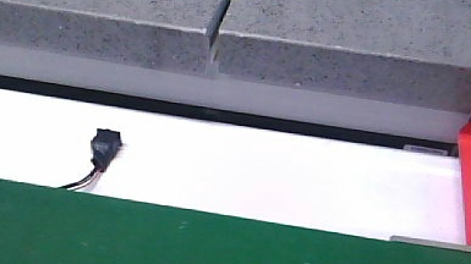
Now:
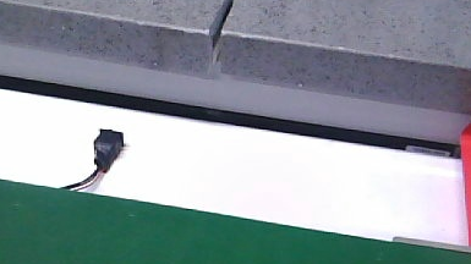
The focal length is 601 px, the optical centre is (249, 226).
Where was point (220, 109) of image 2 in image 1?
[218, 108]
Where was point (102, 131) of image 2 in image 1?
[99, 130]
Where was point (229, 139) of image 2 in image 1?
[227, 139]
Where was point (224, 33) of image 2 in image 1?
[221, 32]
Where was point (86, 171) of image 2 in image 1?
[83, 171]
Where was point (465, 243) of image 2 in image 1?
[463, 242]
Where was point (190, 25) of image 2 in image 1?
[187, 24]
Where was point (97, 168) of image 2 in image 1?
[94, 167]
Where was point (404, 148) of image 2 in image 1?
[402, 147]
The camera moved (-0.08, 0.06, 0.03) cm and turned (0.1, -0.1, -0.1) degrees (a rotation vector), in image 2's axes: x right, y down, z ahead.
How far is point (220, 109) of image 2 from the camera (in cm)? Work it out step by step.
In image 1: (218, 108)
Lens distortion: small
Corrected for the turn = (218, 108) rotated by (-0.1, 0.1, 0.1) degrees = (219, 109)
Shift in x = 219 - 220 = -1 px, too small to triangulate
Estimated depth ≈ 55.1 cm
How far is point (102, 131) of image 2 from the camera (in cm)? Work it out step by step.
In image 1: (99, 130)
Lens distortion: small
Corrected for the turn = (99, 130) rotated by (-0.1, 0.1, 0.1) degrees = (100, 131)
Shift in x = 100 - 102 = -2 px, too small to triangulate
Estimated depth ≈ 51.6 cm
